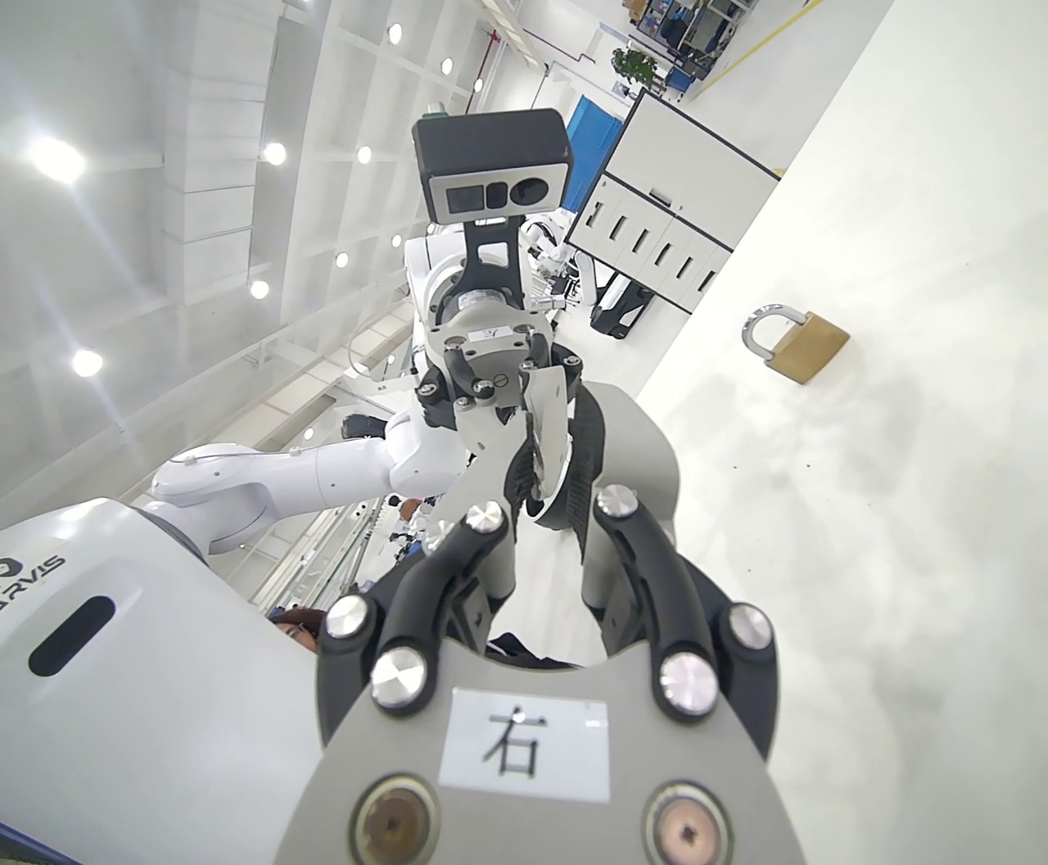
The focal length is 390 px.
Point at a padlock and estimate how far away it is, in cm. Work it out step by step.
Location: (813, 341)
Edge pixels: (773, 369), (808, 312)
Apparent span = sqrt((808 - 773)**2 + (369 - 312)**2) = 67 px
Physical span ~ 4.2 cm
Depth = focal length * physical span / apparent span = 390 * 4.2 / 67 = 24.4 cm
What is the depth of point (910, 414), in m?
0.188
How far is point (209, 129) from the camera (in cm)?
271.4
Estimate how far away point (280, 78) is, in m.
3.065
